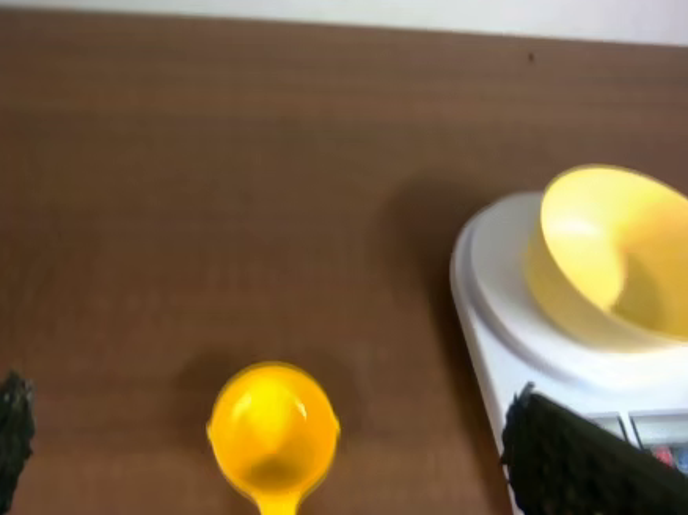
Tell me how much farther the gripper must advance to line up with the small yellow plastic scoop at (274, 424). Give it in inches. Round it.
around 5 in
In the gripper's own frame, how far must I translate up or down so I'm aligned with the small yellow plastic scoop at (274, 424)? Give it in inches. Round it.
down 6 in
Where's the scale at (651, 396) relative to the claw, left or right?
right
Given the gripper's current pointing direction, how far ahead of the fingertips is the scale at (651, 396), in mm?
around 161 mm
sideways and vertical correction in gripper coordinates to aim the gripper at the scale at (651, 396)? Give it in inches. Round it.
right 9 in / down 6 in
